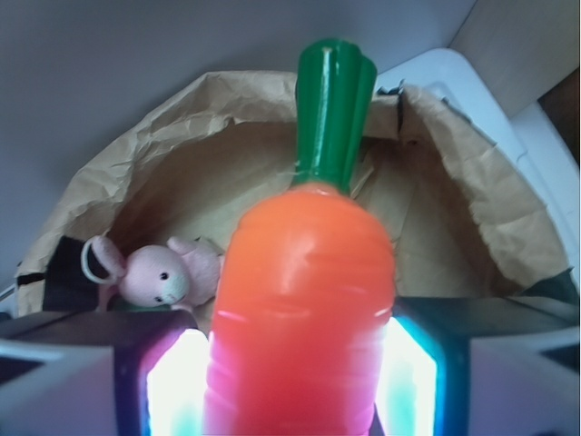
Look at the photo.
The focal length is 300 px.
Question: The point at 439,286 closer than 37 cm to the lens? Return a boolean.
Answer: True

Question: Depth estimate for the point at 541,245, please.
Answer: 11.2 cm

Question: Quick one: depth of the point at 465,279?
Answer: 20.4 cm

